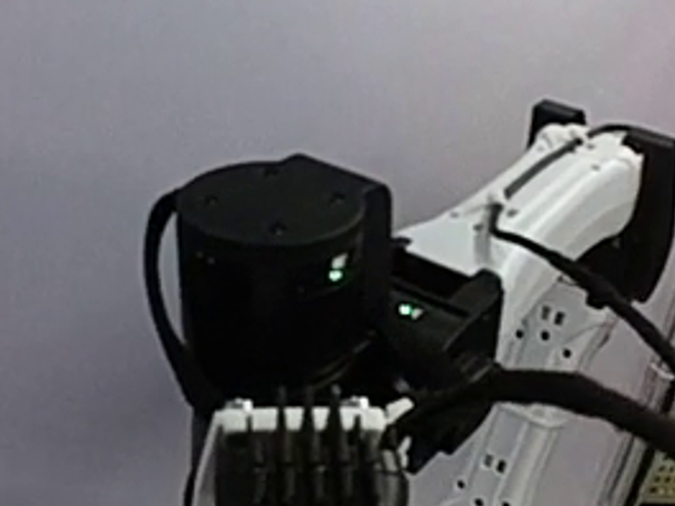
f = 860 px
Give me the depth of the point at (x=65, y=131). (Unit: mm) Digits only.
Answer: 664
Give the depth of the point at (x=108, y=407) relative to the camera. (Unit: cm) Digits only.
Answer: 73.1
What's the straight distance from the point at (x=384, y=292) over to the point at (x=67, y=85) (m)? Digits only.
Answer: 0.458
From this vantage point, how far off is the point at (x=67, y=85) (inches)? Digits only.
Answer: 25.8
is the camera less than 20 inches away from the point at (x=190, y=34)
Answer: No
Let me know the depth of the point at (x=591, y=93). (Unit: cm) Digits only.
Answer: 71.9
